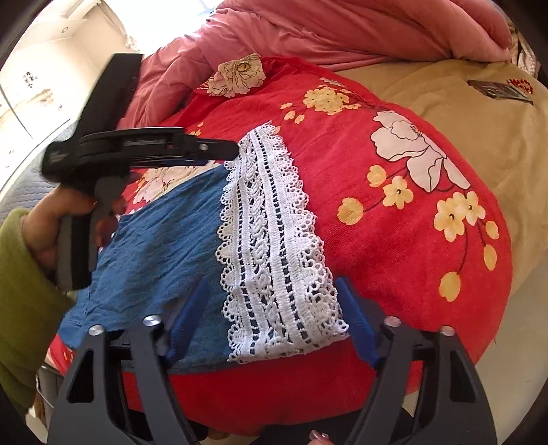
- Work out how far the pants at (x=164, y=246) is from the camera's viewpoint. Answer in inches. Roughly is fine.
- 7 in
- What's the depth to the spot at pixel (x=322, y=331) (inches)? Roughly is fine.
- 3 in
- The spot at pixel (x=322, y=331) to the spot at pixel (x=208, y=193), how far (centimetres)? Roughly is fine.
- 17 cm
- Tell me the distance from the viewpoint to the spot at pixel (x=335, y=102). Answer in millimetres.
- 222 mm
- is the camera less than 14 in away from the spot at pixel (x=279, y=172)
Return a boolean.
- True
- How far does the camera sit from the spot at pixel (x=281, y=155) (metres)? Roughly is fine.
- 0.16 m
